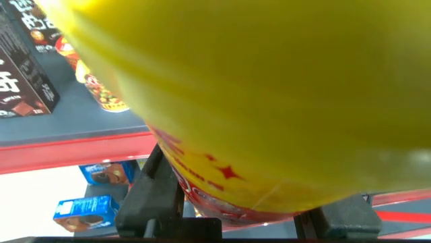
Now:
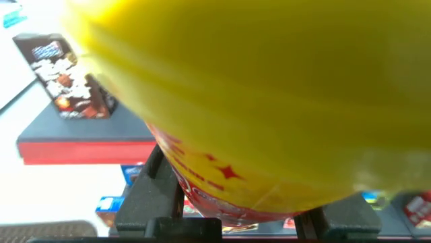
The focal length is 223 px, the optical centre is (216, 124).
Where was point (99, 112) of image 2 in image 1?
[35, 108]
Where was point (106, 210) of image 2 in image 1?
[67, 214]
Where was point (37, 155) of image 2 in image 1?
out of view
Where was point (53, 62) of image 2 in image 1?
out of view
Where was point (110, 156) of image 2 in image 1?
[57, 158]
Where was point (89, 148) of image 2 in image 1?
[28, 152]
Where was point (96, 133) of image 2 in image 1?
[35, 134]
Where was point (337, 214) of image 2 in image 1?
on the gripper
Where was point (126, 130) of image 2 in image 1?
[73, 126]
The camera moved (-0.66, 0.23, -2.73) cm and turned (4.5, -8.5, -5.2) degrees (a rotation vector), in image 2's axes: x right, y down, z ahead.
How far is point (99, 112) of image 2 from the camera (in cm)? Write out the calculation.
Same point in image 1: (35, 108)
Lens distortion: small
With the camera's turn undone = (35, 108) rotated by (-4.5, 8.5, 5.2) degrees = (86, 113)
Parallax in x = 86 - 99 = -13 px
Pixels from centre = 86 - 216 = -130 px
Depth = (focal length * move right - pixels from centre * move ahead) / parallax = (223 * (-0.66) - (-130) * (-2.73)) / (-13) = (-147.18 - 354.9) / (-13) = -502.08 / (-13) = 38.6 cm
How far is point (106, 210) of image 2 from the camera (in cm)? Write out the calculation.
Same point in image 1: (67, 214)
Lens distortion: small
With the camera's turn undone = (67, 214) rotated by (-4.5, 8.5, 5.2) degrees = (99, 214)
Parallax in x = 99 - 106 = -7 px, too small to triangulate
Estimated depth: about 60.1 cm
